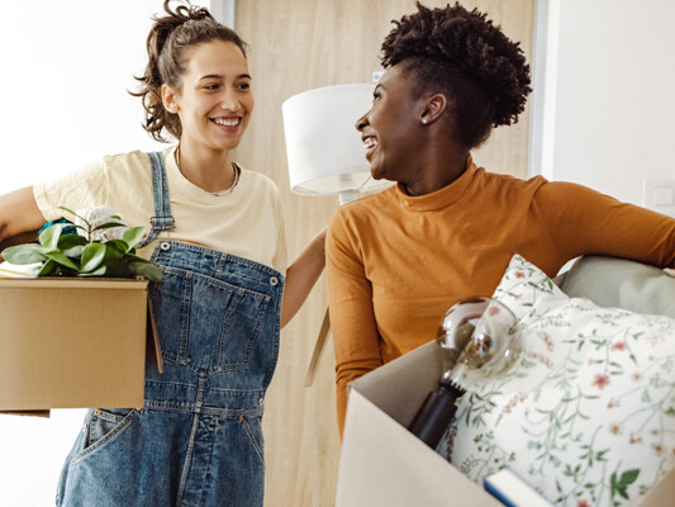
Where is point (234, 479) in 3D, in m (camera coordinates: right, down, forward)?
(-0.18, 0.39, 1.19)

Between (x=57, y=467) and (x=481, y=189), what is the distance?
1473mm

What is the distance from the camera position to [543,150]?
2.03 metres

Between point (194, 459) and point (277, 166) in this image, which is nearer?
point (194, 459)

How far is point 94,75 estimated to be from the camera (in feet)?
6.47

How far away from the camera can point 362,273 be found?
3.44 ft

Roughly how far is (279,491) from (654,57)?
1.61m

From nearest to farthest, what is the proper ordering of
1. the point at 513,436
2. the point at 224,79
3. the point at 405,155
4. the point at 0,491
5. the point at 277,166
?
the point at 513,436 < the point at 405,155 < the point at 224,79 < the point at 0,491 < the point at 277,166

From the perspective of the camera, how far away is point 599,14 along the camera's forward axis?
1.89 meters

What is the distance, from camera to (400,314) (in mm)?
975

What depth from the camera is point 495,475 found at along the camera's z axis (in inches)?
22.3

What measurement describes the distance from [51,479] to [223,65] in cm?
128

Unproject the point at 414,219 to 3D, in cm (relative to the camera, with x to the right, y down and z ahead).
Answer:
(11, -5, 102)

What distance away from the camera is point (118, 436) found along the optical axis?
111 cm

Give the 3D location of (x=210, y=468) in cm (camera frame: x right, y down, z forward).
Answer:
(-21, 36, 116)

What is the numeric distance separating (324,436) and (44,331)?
140cm

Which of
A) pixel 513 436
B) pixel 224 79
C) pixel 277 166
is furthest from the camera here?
pixel 277 166

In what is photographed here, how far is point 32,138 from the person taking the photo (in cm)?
191

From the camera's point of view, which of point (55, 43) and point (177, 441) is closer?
point (177, 441)

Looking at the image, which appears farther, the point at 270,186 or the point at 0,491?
the point at 0,491

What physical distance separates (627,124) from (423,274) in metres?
1.14

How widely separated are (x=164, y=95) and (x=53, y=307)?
62 centimetres

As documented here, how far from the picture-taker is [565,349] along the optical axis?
26.1 inches
